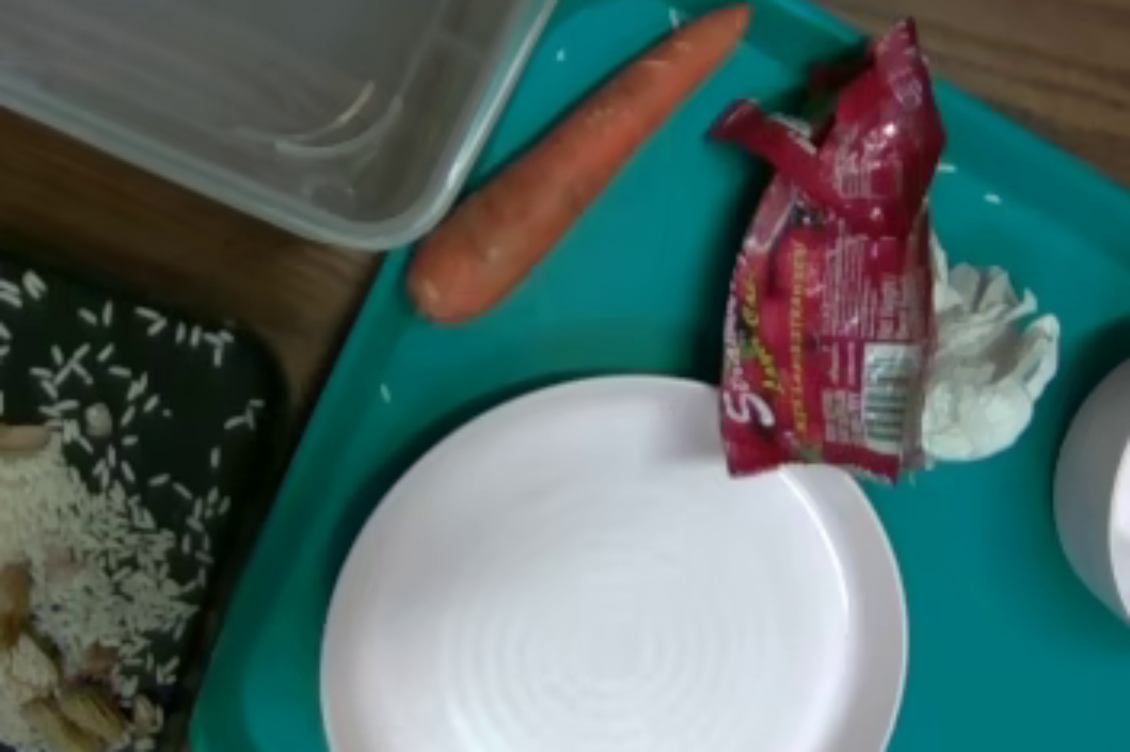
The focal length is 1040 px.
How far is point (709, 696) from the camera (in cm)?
34.7
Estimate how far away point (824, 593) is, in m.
0.342
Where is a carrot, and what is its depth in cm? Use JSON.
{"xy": [507, 225], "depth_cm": 29.2}
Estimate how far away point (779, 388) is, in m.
0.307
